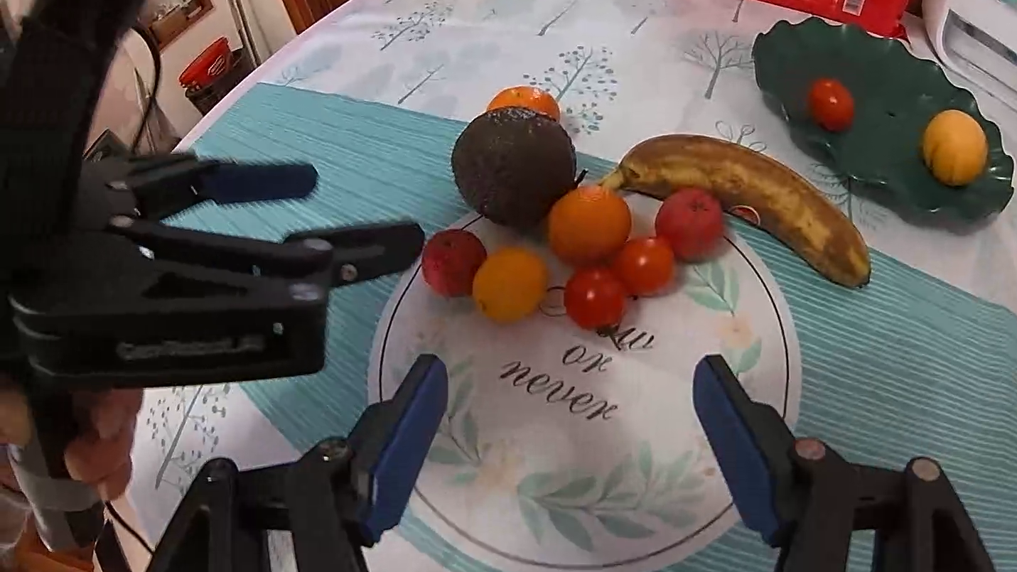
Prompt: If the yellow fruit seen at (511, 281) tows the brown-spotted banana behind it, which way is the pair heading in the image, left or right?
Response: left

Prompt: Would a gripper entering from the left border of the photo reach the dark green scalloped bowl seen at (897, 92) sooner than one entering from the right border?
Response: no

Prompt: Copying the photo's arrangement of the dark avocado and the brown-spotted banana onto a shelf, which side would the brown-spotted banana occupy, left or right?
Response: right

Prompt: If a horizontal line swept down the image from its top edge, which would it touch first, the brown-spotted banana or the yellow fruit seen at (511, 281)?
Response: the brown-spotted banana

